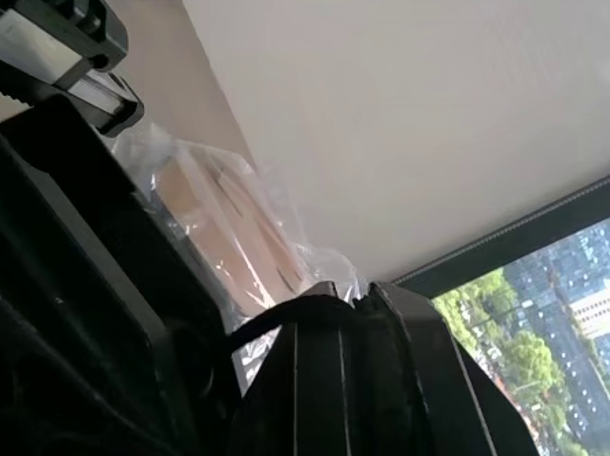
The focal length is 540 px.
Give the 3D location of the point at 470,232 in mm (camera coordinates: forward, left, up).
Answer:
(762, -231, -6)

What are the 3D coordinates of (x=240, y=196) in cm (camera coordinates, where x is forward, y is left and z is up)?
(46.8, 5.6, 2.7)

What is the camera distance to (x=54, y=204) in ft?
0.22

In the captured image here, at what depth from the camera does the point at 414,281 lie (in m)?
0.73

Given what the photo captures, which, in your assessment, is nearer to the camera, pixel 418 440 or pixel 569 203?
pixel 418 440

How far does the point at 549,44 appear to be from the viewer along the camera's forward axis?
2.268ft

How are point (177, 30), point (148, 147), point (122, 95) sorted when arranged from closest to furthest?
point (122, 95), point (148, 147), point (177, 30)

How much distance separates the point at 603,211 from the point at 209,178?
0.54 meters

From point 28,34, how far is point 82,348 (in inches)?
2.30

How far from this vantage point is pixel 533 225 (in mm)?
723

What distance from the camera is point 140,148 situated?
14.25 inches

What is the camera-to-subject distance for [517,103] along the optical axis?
70.6cm

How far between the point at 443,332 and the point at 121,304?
0.04 meters

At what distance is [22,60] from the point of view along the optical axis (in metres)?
0.10

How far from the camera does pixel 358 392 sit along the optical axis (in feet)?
0.22

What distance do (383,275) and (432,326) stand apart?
2.261ft

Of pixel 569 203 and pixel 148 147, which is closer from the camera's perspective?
pixel 148 147

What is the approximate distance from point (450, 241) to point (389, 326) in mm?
715

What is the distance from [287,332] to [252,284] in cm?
34.3

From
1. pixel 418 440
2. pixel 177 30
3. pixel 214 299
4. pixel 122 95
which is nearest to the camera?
pixel 418 440

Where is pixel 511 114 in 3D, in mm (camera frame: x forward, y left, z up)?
(712, -269, 148)

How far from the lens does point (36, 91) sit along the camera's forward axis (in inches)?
4.08

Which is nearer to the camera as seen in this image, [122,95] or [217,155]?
[122,95]
